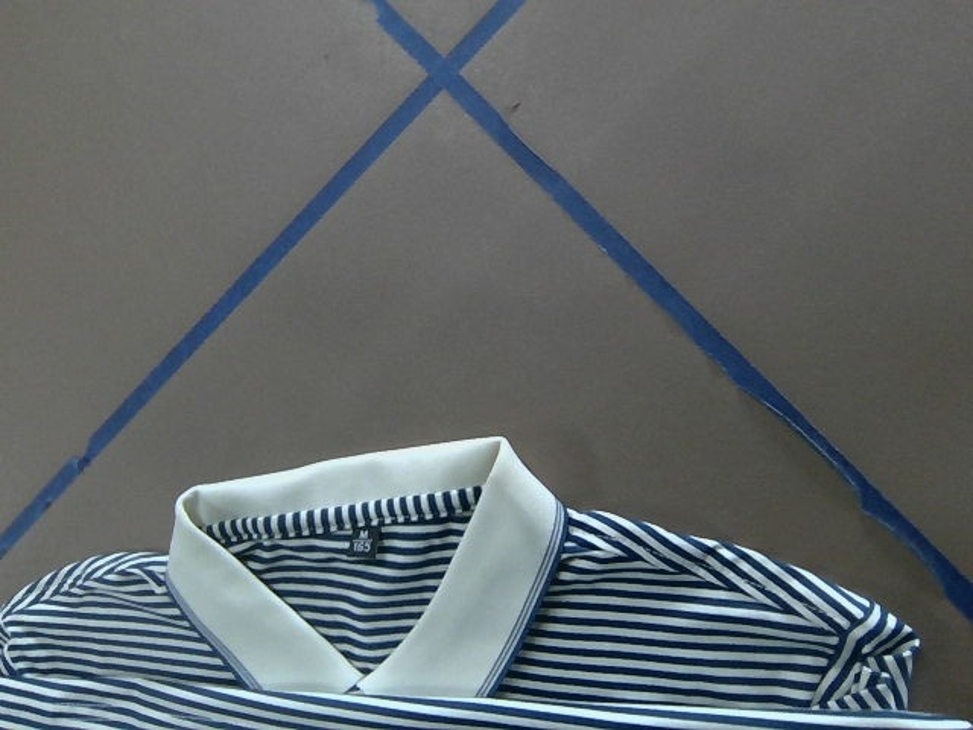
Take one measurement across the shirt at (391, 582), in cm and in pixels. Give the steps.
Real size ~ 36.8 cm
Edges: (38, 582), (830, 583)
Size in the image = sqrt((830 - 38)**2 + (583 - 582)**2) = 792 px
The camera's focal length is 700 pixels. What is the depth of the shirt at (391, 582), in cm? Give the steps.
Distance = focal length * real size / size in the image = 700 * 36.8 / 792 = 32.5 cm
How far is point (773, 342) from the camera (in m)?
0.281
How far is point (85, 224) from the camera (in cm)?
37.2
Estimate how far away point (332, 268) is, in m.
0.334
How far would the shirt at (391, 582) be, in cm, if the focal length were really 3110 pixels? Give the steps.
Distance = focal length * real size / size in the image = 3110 * 36.8 / 792 = 144.5 cm
